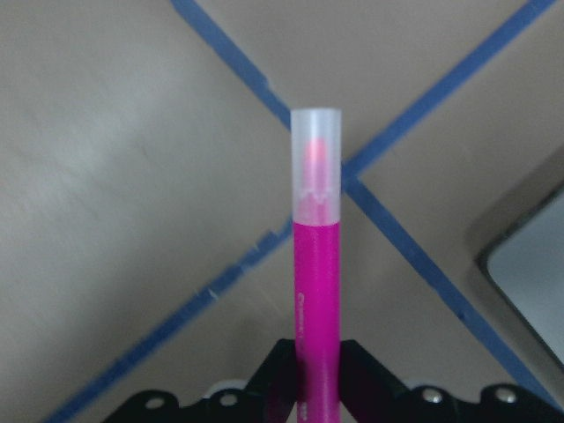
<question>Pixel x=255, y=159 — depth?</question>
<answer>208 mm</answer>
<question>is pixel x=55, y=27 further away than 300 mm from cam
Write 1 for yes and 0 for no.</question>
<answer>0</answer>
<question>Say the depth of pixel x=389, y=343.</question>
<answer>223 mm</answer>
